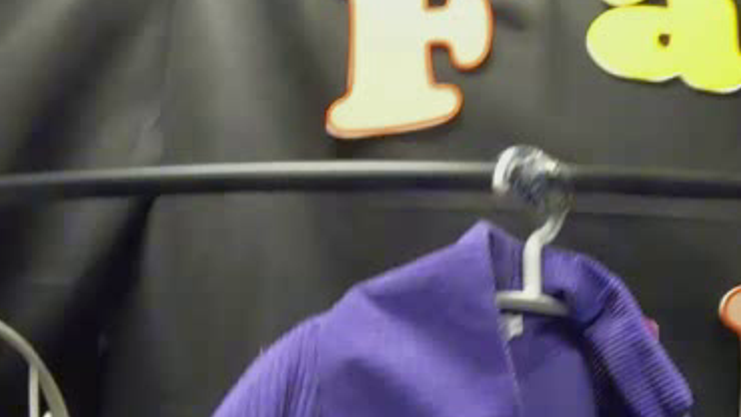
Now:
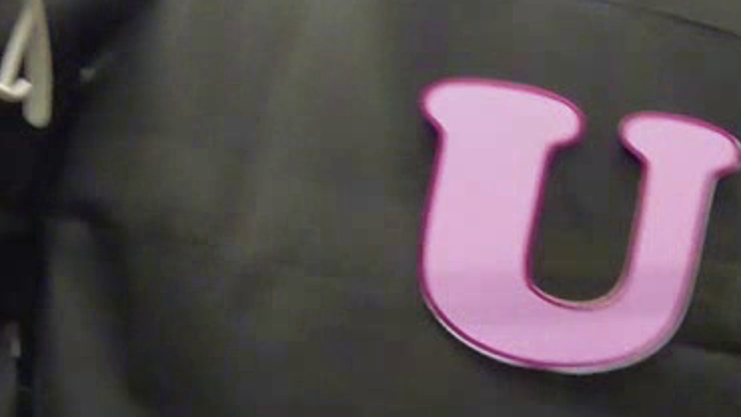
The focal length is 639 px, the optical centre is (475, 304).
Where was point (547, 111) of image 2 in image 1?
hidden
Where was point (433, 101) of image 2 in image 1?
hidden
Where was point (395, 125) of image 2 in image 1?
hidden
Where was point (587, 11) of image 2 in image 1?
[499, 223]
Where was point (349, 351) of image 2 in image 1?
out of view
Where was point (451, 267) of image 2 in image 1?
out of view
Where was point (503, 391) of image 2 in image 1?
out of view
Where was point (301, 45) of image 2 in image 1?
[265, 300]
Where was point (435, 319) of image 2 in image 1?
out of view
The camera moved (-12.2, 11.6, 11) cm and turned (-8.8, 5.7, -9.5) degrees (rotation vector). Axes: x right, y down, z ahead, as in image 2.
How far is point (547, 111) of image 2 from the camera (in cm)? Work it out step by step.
In image 1: hidden, so can't triangulate
Depth by eye: about 53.7 cm
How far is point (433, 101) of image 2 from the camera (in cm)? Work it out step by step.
In image 1: hidden, so can't triangulate
Depth by eye: about 52.7 cm
